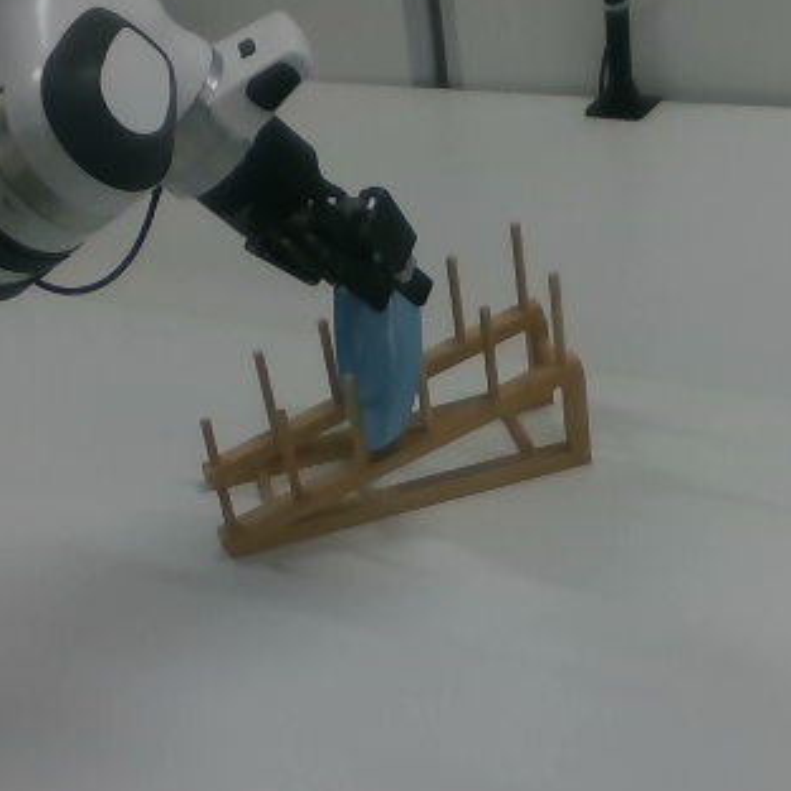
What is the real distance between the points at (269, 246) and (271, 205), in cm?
9.3
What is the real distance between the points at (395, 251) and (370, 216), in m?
0.037
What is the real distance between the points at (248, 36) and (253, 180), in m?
0.089
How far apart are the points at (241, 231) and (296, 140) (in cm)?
6.9
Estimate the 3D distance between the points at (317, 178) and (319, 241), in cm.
4.4
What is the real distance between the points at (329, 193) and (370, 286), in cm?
11.1
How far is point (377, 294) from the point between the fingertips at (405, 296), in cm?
2.2
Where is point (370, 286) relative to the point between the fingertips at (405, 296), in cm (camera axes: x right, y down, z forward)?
-2.5, -0.8, 0.5
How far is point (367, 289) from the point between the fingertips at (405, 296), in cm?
2.8
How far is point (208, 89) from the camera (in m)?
0.924
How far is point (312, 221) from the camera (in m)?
1.006
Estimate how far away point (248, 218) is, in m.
0.980
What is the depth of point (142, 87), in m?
0.849
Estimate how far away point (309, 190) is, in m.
0.982
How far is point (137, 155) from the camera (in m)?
0.838
